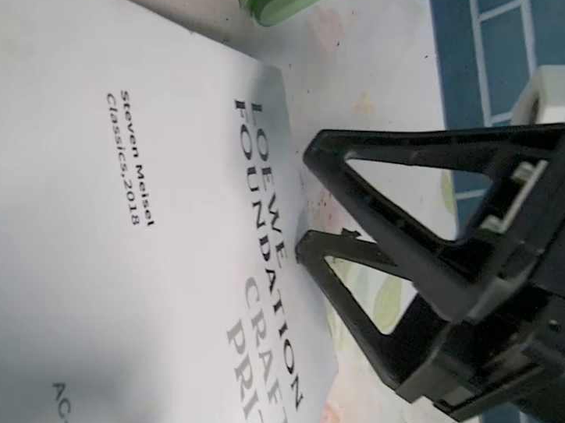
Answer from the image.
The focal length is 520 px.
**Question:** I need to know which of the point at (x=389, y=224) and the point at (x=512, y=54) is farther from the camera.
**Answer:** point at (x=512, y=54)

**Question:** From where this photo was taken, how far away is the point at (x=145, y=227), in mm? Just the number.
**Answer:** 142

**Question:** How far would I have to move to get from the point at (x=382, y=237) to the point at (x=223, y=232) in a straight line, in mm? Just the number.
**Answer:** 54

**Question:** Estimate depth: the point at (x=105, y=119). I need it in mm. Just the number.
**Answer:** 134

**Question:** Need depth of the point at (x=223, y=232) from the camera. I need it in mm. Just the number.
**Answer:** 195

